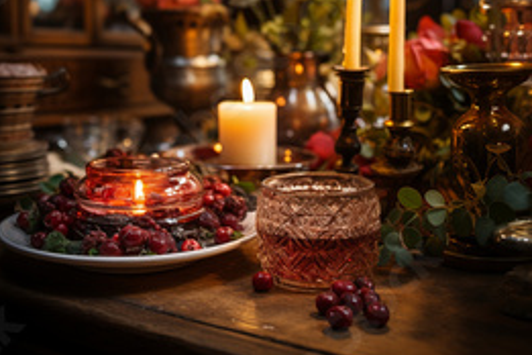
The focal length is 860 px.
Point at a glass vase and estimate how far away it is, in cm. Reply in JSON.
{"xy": [488, 123], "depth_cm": 76.8}
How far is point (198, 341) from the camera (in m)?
0.61
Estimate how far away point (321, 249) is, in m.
0.70
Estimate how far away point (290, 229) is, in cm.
69.7
